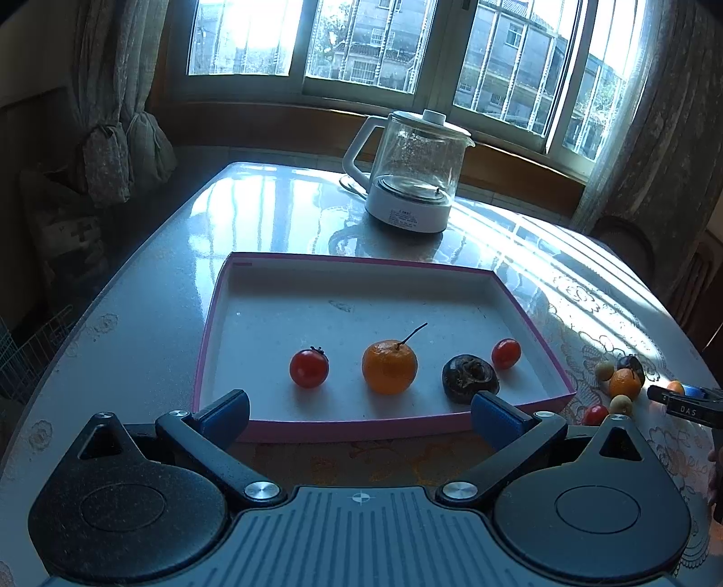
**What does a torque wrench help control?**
How tightly a bolt is fastened

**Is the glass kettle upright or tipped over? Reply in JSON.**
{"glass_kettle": "upright"}

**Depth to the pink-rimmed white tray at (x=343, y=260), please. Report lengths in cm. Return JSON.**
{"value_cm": 34.3}

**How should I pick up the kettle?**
Grip its handle, keep it level

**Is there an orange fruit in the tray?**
Yes, an orange fruit with a dark stem is in the tray.

